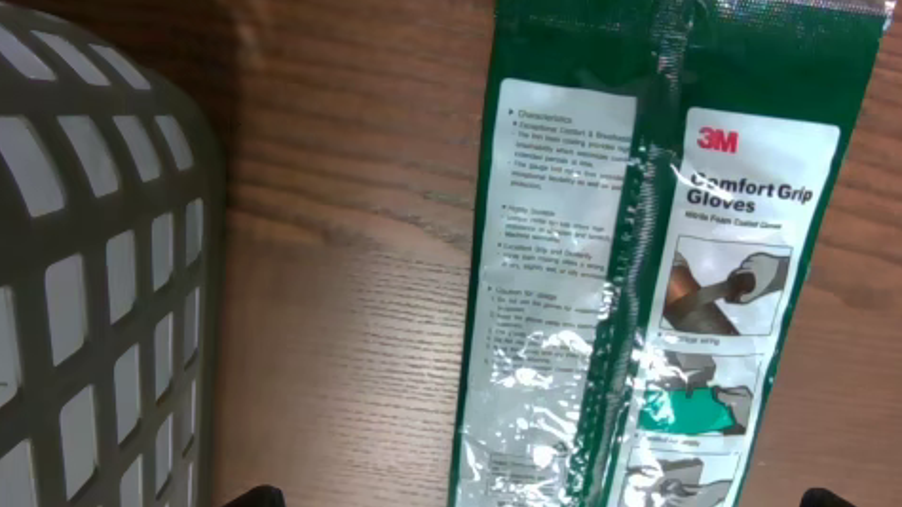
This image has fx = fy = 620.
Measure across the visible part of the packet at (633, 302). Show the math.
Physical span ~ 13.3 cm
Edges: (472, 284), (789, 321)
Span in pixels = sqrt((789 - 472)**2 + (321 - 284)**2) = 319 px
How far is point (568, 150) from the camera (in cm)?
23.2
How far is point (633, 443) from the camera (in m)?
0.270
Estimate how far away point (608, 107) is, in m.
0.227
